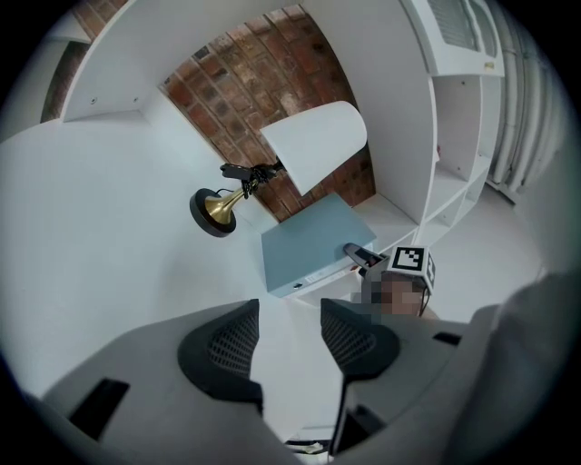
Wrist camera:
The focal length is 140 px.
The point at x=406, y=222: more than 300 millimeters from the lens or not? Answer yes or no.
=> Yes.
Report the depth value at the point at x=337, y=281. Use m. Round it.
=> 0.65 meters.
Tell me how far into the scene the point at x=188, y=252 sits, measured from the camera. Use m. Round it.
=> 0.21 meters.
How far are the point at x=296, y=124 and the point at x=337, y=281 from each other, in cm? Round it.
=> 67 centimeters.
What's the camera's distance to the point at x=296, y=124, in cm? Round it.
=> 19 centimeters.
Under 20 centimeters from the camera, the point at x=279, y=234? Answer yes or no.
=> No.
